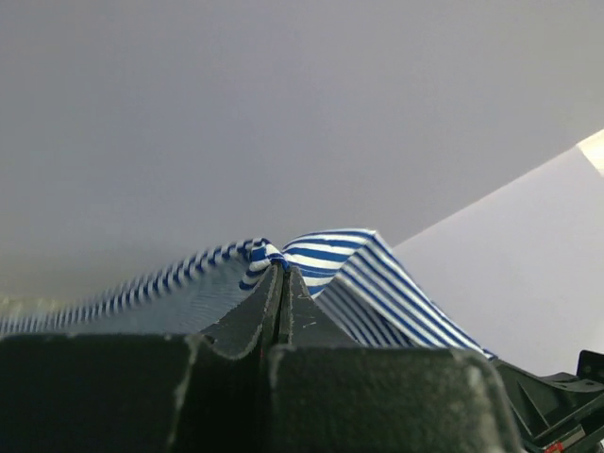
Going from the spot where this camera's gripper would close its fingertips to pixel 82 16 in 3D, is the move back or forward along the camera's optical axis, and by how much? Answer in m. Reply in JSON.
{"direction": "forward", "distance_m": 0.135}

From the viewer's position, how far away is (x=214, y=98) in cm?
39.0

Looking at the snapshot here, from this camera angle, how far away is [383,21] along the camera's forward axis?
37.8cm

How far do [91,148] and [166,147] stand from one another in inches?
3.03

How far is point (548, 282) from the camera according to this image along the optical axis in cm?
75.0

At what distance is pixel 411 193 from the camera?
73.2 centimetres

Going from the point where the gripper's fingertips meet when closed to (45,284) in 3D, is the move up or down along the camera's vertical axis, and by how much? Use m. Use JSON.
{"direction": "down", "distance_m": 0.069}

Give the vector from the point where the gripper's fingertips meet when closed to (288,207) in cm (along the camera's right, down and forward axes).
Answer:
(-1.5, -5.4, 47.0)

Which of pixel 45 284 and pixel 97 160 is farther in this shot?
pixel 45 284

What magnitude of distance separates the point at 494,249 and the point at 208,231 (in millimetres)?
623

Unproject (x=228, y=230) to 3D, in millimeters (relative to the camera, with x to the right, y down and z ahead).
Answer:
(-120, 3, 618)

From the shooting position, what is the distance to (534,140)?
711 millimetres

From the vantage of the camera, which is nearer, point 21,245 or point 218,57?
point 218,57

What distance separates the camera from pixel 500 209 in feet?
2.728

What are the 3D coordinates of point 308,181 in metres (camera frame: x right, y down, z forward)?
(0.012, -0.073, 0.574)

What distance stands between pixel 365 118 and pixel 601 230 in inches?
22.77

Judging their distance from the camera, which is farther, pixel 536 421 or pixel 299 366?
pixel 536 421

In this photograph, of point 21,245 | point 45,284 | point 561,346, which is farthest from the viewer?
point 561,346

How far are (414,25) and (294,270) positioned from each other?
36.9 centimetres

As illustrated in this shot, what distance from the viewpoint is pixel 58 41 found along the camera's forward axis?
0.961 feet

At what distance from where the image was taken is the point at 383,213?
76.4 cm

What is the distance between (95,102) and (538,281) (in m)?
0.835

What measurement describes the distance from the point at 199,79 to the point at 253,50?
0.061m

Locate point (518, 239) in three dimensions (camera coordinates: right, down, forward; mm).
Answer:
(474, 22, 798)

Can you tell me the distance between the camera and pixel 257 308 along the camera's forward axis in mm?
97

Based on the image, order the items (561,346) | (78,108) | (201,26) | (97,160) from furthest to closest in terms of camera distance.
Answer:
1. (561,346)
2. (97,160)
3. (78,108)
4. (201,26)

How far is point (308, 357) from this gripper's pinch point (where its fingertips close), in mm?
117
